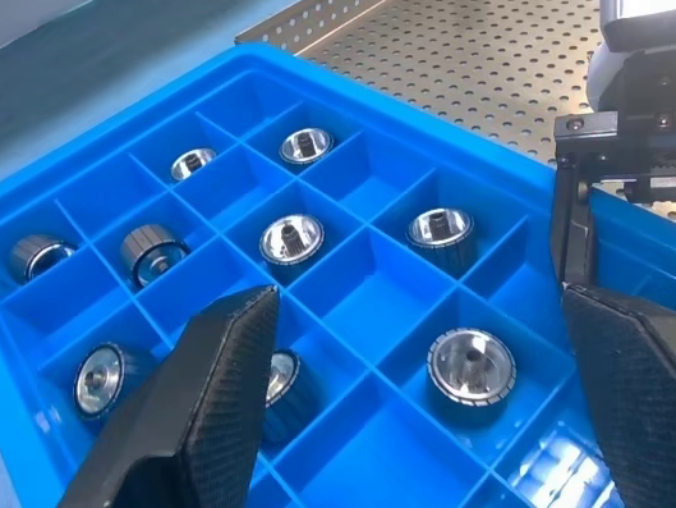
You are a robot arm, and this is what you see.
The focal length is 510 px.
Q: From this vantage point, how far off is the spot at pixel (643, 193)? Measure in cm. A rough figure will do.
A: 19 centimeters
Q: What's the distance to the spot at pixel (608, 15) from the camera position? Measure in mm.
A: 127 millimeters
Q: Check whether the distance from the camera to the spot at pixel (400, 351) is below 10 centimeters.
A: No
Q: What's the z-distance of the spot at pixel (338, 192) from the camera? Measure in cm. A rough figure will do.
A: 30 centimeters
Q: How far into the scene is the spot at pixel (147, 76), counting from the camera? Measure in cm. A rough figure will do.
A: 48 centimeters
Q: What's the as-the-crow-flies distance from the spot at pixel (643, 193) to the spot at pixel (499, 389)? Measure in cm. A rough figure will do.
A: 9 centimeters
